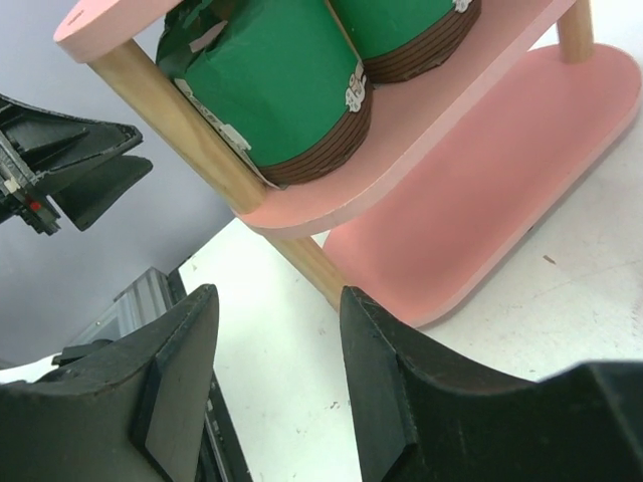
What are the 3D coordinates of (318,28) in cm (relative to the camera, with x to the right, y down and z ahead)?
(-0.2, -12.8, 26.2)

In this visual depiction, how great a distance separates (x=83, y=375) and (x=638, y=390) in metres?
0.074

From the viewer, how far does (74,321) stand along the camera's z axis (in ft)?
2.326

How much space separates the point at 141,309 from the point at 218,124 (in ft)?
1.591

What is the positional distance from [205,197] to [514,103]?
1.503 feet

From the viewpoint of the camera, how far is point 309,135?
28.4cm

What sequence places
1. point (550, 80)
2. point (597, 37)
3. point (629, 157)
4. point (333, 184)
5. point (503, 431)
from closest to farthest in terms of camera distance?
point (503, 431), point (333, 184), point (629, 157), point (550, 80), point (597, 37)

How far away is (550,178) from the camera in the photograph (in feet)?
1.372

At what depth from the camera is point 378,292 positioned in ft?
1.438

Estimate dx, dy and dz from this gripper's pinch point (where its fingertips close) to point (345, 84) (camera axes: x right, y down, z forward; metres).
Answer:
(0.030, -0.120, 0.137)

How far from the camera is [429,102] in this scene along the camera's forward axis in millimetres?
299

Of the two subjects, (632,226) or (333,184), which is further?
(632,226)

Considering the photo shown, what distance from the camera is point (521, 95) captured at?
19.42 inches

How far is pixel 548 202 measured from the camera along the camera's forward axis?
0.411m

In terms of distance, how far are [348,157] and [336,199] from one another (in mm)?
35

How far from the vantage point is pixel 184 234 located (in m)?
0.718

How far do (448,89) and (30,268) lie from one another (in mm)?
637

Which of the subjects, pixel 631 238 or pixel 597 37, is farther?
pixel 597 37

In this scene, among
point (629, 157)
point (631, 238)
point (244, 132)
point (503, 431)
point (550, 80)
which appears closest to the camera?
point (503, 431)

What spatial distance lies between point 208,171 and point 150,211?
41.6cm

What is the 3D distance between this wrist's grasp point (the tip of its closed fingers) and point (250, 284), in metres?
0.442

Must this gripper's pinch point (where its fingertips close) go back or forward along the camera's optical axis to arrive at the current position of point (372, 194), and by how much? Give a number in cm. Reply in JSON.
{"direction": "forward", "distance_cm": 13.7}

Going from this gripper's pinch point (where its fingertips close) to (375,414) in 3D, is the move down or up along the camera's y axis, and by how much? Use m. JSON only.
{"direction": "down", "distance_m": 0.019}

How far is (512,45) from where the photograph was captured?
0.295m

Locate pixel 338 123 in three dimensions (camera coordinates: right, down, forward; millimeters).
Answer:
(10, -78, 289)

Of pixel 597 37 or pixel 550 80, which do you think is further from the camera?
pixel 597 37

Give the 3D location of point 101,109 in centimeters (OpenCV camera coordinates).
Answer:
(-29.3, -17.5, 55.7)
